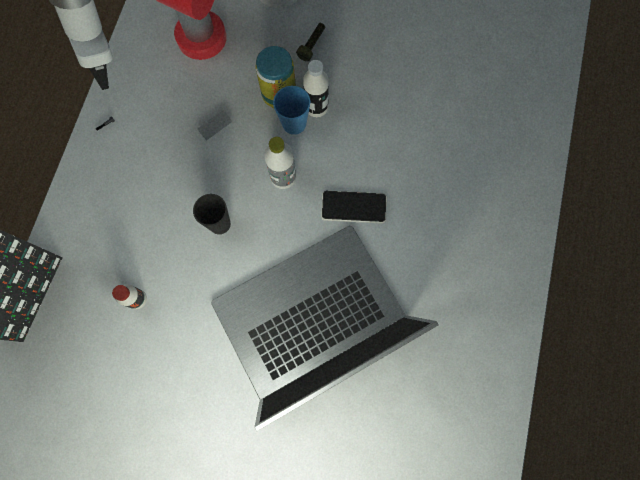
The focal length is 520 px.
<question>Now find how far the phone at (x=354, y=206) is from point (x=281, y=152). (in cm) Roughly is fine. Spell it out.</question>
<answer>Twenty-two centimetres</answer>
<question>What depth does the camera see the cup at (x=212, y=213) at, in cm? Roughly is fine. Spell it out.</question>
<answer>One hundred twelve centimetres</answer>
<question>What's the straight distance from the cup at (x=212, y=213) over to the laptop at (x=313, y=323), in cm? Roughly is fine. Spell it out.</question>
<answer>Thirty-two centimetres</answer>
<question>Along the viewing direction, how far away is the laptop at (x=313, y=323), in cm? Roughly is fine. Spell it out.</question>
<answer>One hundred seven centimetres</answer>
<question>What is the direct line distance between point (x=318, y=332) and point (x=473, y=7), in cm? Roughly is fine. Spell it out.</question>
<answer>Eighty-eight centimetres</answer>
<question>Find the distance between the phone at (x=354, y=206) and the camera. (in cm) Roughly is fine. Spell it out.</question>
<answer>One hundred fourteen centimetres</answer>
